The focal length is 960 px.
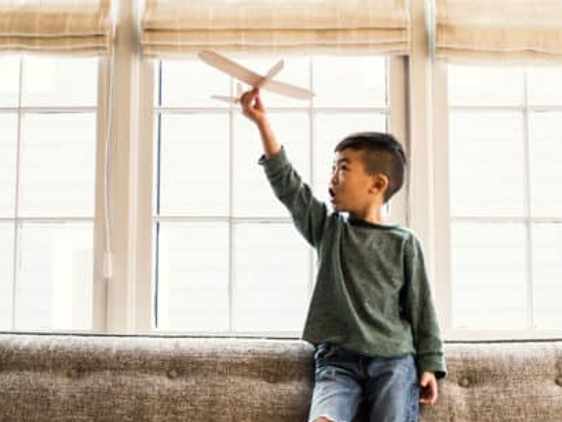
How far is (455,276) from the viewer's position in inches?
120

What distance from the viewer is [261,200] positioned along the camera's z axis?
3097mm

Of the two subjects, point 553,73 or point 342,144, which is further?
point 553,73

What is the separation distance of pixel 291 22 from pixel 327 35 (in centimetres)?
12

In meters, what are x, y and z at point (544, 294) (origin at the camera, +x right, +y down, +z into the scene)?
(0.85, 0.27, 3.06)

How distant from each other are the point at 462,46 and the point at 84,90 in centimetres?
123

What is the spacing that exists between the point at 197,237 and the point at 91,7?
81 cm

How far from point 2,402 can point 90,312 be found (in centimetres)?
62

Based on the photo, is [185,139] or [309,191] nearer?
[309,191]

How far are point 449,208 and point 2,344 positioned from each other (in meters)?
1.43

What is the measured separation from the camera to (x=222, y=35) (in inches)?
119

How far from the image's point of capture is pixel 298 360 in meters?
2.53

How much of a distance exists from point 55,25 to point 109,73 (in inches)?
8.8

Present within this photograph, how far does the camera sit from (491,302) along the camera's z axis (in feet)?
10.0

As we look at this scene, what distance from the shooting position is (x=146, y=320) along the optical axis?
9.85ft

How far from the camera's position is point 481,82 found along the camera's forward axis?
10.4ft

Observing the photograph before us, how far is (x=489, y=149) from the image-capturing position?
3.13m

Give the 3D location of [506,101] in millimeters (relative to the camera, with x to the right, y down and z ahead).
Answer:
(739, -358, 3160)

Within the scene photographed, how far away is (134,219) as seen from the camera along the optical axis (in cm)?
305

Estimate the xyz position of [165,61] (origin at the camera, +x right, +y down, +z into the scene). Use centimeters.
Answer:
(-37, -48, 312)

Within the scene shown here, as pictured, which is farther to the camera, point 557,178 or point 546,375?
point 557,178
